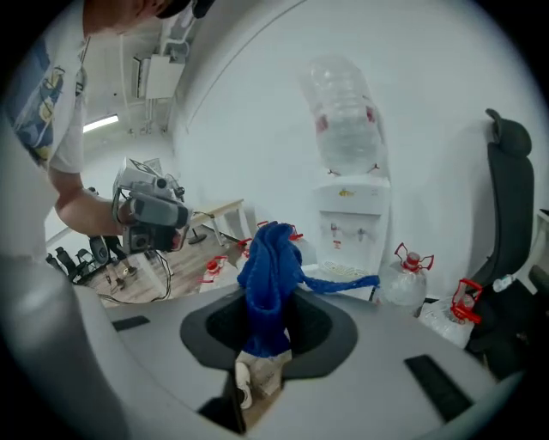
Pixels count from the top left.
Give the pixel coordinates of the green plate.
not visible
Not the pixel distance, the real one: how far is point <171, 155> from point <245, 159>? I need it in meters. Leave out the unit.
3.562
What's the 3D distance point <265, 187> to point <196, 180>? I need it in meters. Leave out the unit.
1.827
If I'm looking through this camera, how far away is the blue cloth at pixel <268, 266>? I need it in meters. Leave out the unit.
0.098
